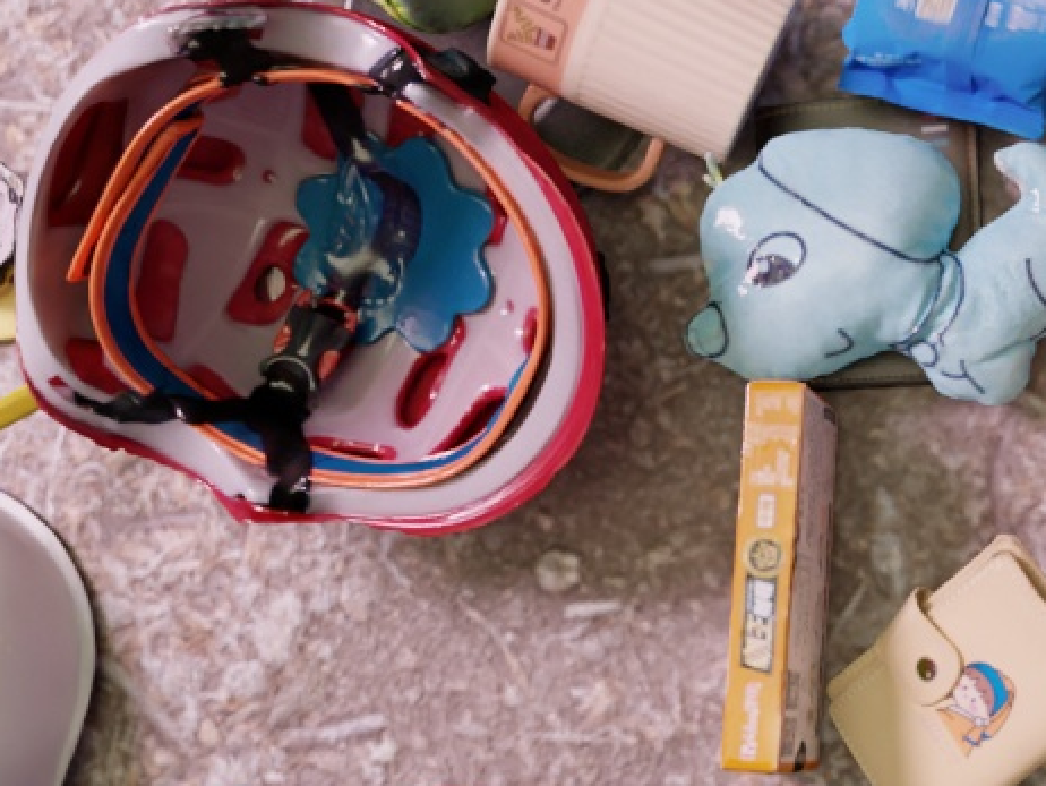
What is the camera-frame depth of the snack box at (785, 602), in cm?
83.5
